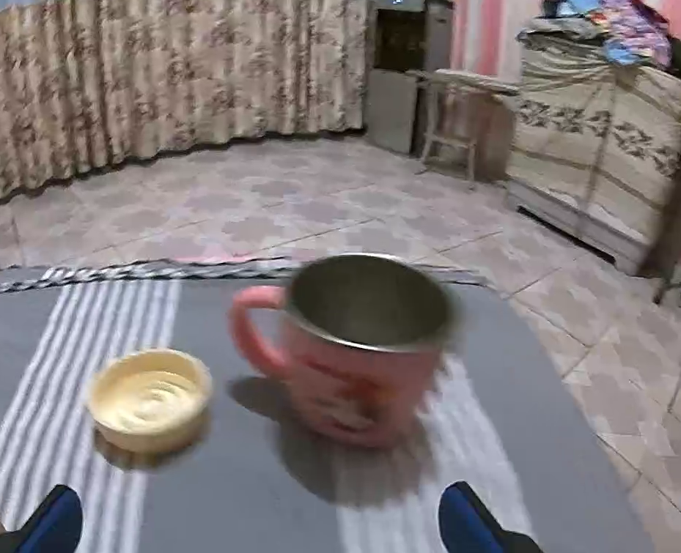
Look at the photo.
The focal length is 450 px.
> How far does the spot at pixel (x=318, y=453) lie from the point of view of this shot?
7.9 in
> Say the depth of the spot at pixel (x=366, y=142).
110.6 in
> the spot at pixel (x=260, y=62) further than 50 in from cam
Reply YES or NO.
YES
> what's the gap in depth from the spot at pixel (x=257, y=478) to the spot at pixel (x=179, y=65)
74.0 in
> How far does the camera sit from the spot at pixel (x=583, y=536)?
6.7 in
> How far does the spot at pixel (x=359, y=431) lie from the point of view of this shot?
7.4 in
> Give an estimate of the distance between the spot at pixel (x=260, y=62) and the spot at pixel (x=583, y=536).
102.7 in
